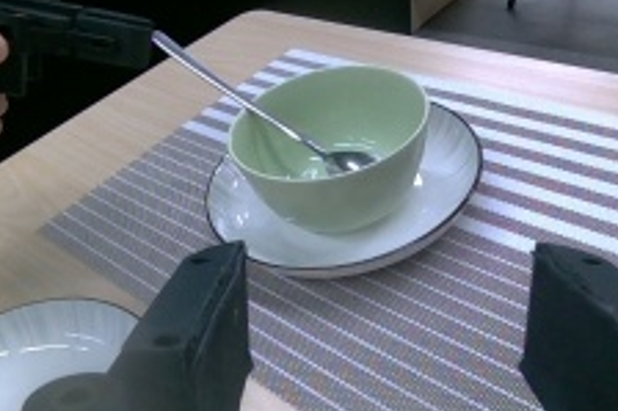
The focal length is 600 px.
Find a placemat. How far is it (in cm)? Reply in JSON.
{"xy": [387, 346], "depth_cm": 32.1}
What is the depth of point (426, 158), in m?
0.413
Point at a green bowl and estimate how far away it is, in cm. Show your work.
Position in the image: (360, 106)
Edge pixels: (230, 148), (423, 148)
Span in pixels = 423 - 230 = 193 px
Actual span ≈ 11.7 cm
Distance = focal length * actual span / span in pixels = 600 * 11.7 / 193 = 36.4 cm
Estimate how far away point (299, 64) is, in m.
0.572
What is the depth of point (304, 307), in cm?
35.3
